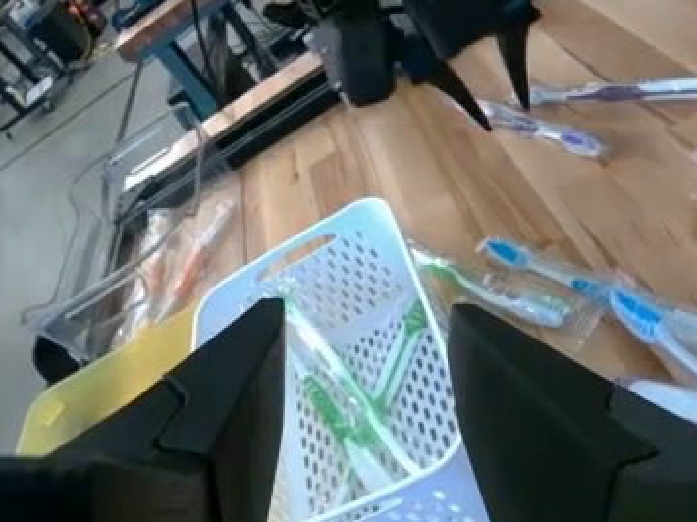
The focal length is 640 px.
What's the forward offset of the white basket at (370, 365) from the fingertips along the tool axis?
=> roughly 10.2 in
